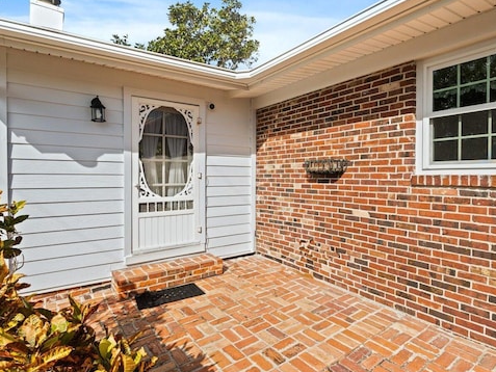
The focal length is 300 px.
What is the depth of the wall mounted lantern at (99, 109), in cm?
367.8
